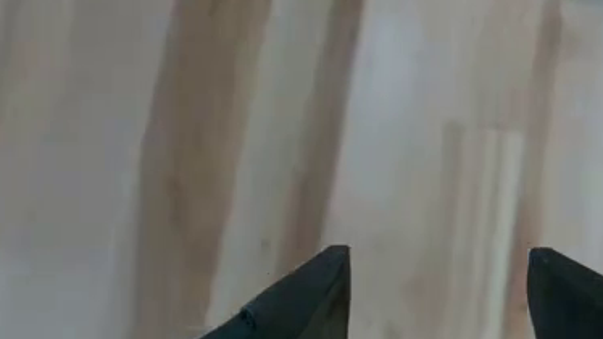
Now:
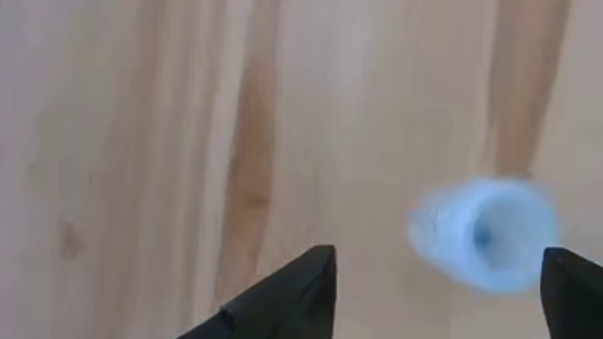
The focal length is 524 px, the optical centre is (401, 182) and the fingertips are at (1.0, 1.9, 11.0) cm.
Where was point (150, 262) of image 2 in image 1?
out of view
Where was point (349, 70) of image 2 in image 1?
[592, 206]
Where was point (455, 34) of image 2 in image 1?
out of view
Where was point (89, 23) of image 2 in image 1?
[406, 171]
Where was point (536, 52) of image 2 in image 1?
out of view
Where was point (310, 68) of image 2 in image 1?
[564, 205]
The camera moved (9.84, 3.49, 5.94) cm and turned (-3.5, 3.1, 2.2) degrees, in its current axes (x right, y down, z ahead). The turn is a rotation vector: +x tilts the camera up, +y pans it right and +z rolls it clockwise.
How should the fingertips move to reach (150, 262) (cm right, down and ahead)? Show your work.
Match in image 1: out of view, so can't triangulate
Depth ≈ 18.2 cm
Right of the camera = (x − centre x) × depth ÷ focal length = (150 − 401) × 18.2 ÷ 524 = -8.7 cm
Down from the camera = (y − centre y) × depth ÷ focal length = (262 − 182) × 18.2 ÷ 524 = 2.8 cm
Offset = (right, down, depth) − fingertips = (-8.7, 2.8, 18.2) − (1.0, 1.9, 11.0) = (-9.7, 0.9, 7.2) cm
Would closing now pinch that exact spot? no
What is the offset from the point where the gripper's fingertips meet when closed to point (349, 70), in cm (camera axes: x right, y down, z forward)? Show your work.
Match in image 1: (592, 206)
Lens distortion: small
Without the rotation = (592, 206) rotated by (3.5, -3.1, -2.2) degrees = (561, 167)
Parallax in x = 561 − 349 = 212 px
Pixels from centre = 561 − 401 = 160 px
Depth = (focal length × move right − pixels from centre × move ahead) ÷ parallax = (524 × 9.84 − 160 × 5.94) ÷ 212 = (5156.16 − 950.4) ÷ 212 = 4205.76 ÷ 212 = 19.8 cm
Right of the camera = (x − centre x) × depth ÷ focal length = (349 − 401) × 19.8 ÷ 524 = -2.0 cm
Down from the camera = (y − centre y) × depth ÷ focal length = (70 − 182) × 19.8 ÷ 524 = -4.2 cm
Offset = (right, down, depth) − fingertips = (-2.0, -4.2, 19.8) − (1.0, 1.9, 11.0) = (-3.0, -6.1, 8.8) cm
Would closing now pinch that exact spot? no
